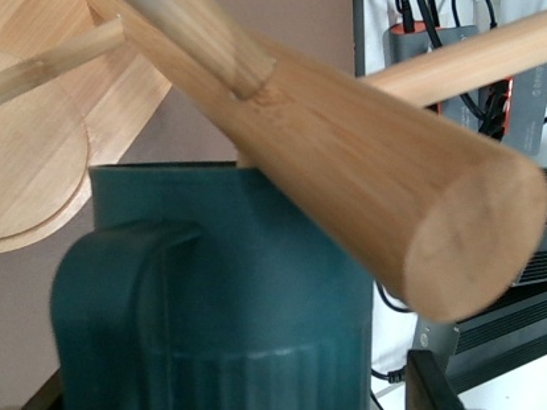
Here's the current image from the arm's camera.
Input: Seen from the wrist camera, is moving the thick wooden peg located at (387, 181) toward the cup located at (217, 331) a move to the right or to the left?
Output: Left
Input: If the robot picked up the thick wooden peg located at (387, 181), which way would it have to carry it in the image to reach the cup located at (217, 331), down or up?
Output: Down
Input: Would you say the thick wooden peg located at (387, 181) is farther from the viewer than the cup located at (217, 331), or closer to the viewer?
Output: Closer
